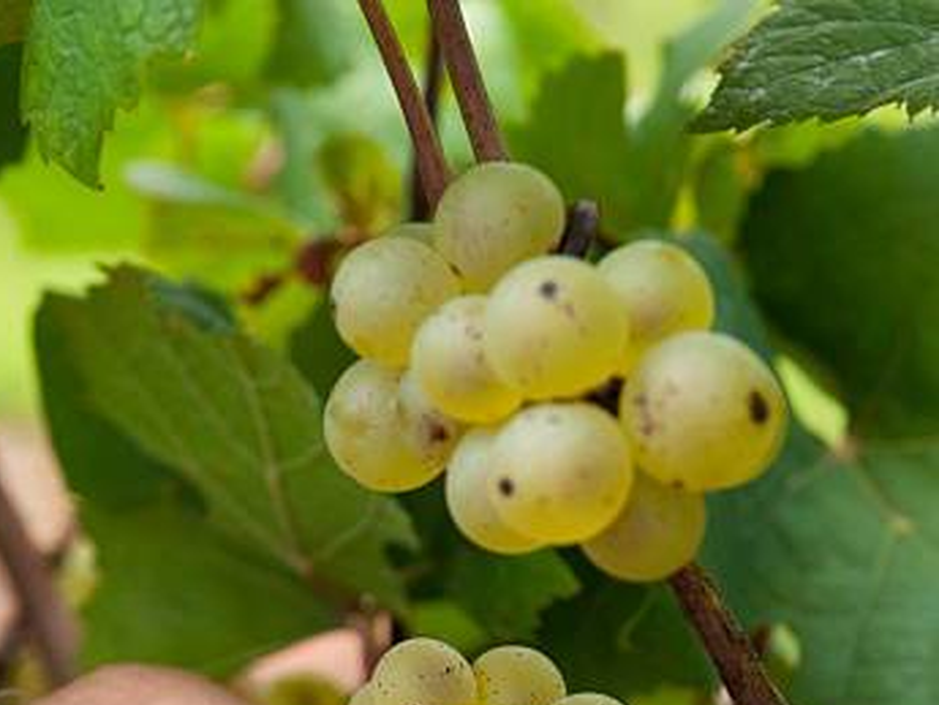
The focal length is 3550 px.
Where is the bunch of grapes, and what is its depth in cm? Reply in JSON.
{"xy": [548, 382], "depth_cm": 38.2}
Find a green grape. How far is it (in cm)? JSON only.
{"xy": [703, 412], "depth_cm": 37.7}
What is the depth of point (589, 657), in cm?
55.8
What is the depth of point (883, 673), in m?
0.545
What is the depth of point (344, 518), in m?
0.572
